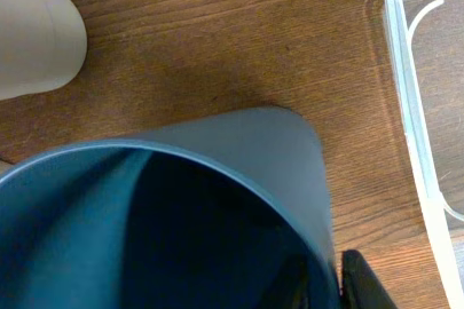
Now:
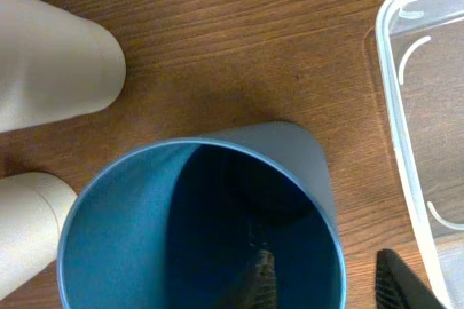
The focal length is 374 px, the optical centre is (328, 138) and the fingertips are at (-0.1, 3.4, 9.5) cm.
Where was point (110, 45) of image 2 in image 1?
[65, 10]
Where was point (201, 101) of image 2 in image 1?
[176, 76]
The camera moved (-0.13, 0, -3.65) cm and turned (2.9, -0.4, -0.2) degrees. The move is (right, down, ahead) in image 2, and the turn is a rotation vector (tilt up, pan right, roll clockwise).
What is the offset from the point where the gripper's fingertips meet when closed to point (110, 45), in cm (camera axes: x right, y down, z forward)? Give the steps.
Same point in image 1: (65, 10)
Lens distortion: small
Without the rotation = (65, 10) rotated by (-2.9, 0.4, 0.2) degrees = (73, 30)
Disparity in x = 73 − 110 = -37 px
Pixels from centre = 73 − 328 = -255 px
Depth = (focal length × move right − pixels from centre × move ahead) / disparity = (374 × (-0.13) − (-255) × (-3.65)) / (-37) = (-48.62 − 930.75) / (-37) = -979.37 / (-37) = 26.5 cm
Right of the camera ≈ -15.7 cm
Down from the camera ≈ -6.7 cm
Offset = (right, down, depth) − fingertips = (-15.7, -6.7, 26.5) − (-0.1, 3.4, 9.5) = (-15.6, -10.1, 17.0) cm
If I closed now, would that point be between the fingertips? no
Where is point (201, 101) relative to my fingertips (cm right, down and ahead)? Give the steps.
Same point in image 1: (176, 76)
Lens distortion: small
Without the rotation = (176, 76) rotated by (-2.9, 0.4, 0.2) degrees = (180, 95)
Disparity in x = 180 − 201 = -21 px
Pixels from centre = 180 − 328 = -148 px
Depth = (focal length × move right − pixels from centre × move ahead) / disparity = (374 × (-0.13) − (-148) × (-3.65)) / (-21) = (-48.62 − 540.2) / (-21) = -588.82 / (-21) = 28.0 cm
Right of the camera = (x − centre x) × depth / focal length = (201 − 328) × 28.0 / 374 = -9.5 cm
Down from the camera = (y − centre y) × depth / focal length = (101 − 138) × 28.0 / 374 = -2.8 cm
Offset = (right, down, depth) − fingertips = (-9.5, -2.8, 28.0) − (-0.1, 3.4, 9.5) = (-9.4, -6.2, 18.5) cm
If I closed now, would that point be between the fingertips? no
